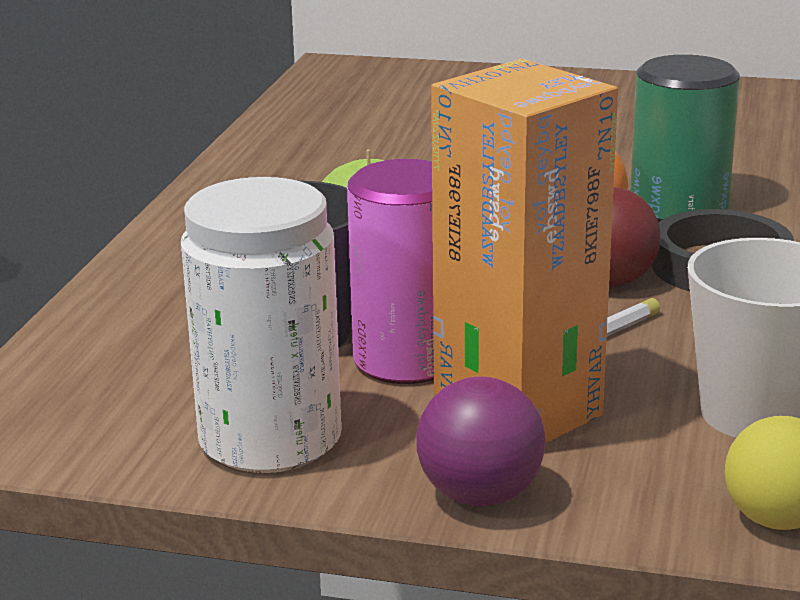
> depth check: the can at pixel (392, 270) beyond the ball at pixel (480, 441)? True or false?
true
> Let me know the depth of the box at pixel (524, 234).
roughly 77.6 centimetres
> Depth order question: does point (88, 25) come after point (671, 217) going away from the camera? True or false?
true
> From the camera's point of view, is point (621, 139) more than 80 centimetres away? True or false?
true
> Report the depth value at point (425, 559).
roughly 76.9 centimetres
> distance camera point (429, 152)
roughly 126.9 centimetres
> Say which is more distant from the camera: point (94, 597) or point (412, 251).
point (94, 597)
